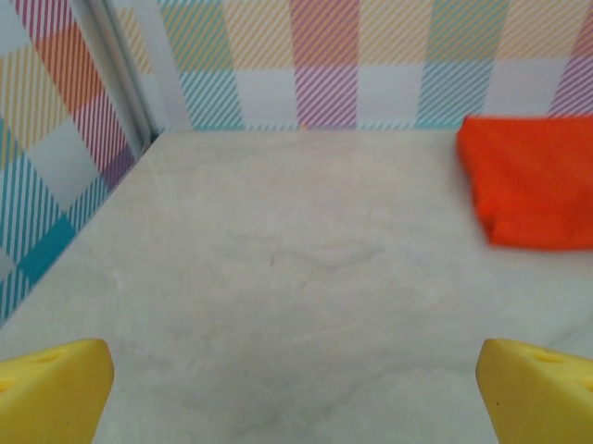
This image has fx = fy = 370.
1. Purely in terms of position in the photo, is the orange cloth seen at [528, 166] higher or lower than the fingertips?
higher
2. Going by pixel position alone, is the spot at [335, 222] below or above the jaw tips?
above
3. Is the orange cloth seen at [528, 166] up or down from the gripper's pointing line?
down
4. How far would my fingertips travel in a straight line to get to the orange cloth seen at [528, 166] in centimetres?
37.8
